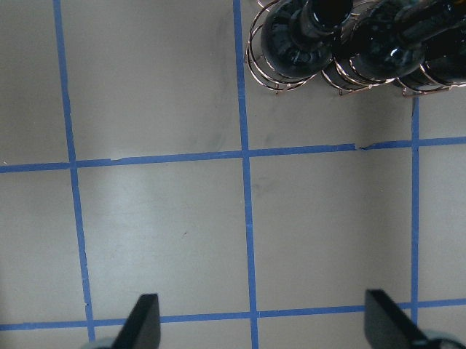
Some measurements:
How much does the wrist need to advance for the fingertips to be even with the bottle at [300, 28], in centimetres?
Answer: 13.7cm.
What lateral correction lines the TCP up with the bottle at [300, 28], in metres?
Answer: 0.043m right.
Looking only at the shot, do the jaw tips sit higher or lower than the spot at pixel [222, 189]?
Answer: Lower.
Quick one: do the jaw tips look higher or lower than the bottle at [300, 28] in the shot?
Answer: Lower.
